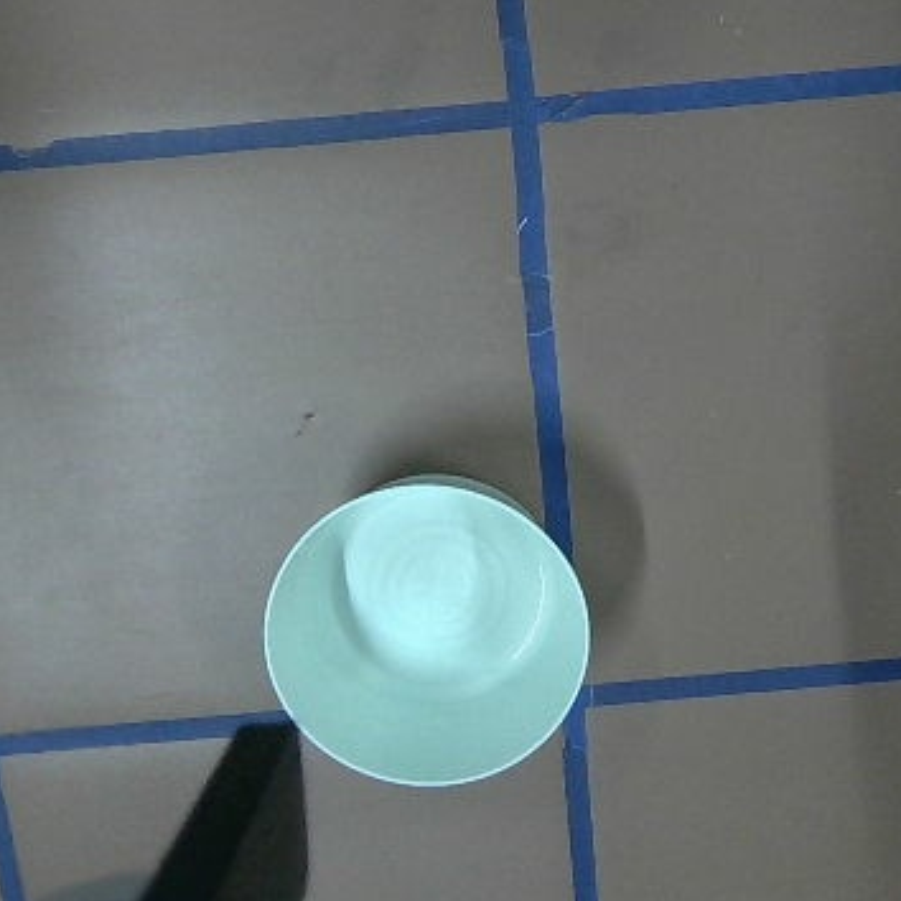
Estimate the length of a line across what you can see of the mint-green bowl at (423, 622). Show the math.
Real size ≈ 11.7 cm
Opposite edges: (340, 506), (513, 765)
Size in the image = √((513 - 340)² + (765 - 506)²) = 311 px
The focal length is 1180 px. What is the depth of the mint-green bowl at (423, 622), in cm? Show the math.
Distance = focal length · real size / size in the image = 1180 · 11.7 / 311 = 44.4 cm
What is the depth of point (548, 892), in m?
0.503
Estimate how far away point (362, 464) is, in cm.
46.4
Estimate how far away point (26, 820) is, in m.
0.493
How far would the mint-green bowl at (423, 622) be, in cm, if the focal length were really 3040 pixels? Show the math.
Distance = focal length · real size / size in the image = 3040 · 11.7 / 311 = 114.4 cm
